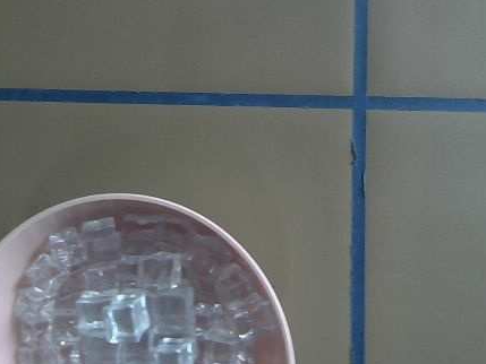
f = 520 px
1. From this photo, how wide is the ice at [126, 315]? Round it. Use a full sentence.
The ice at [126, 315] is roughly 3 cm across.
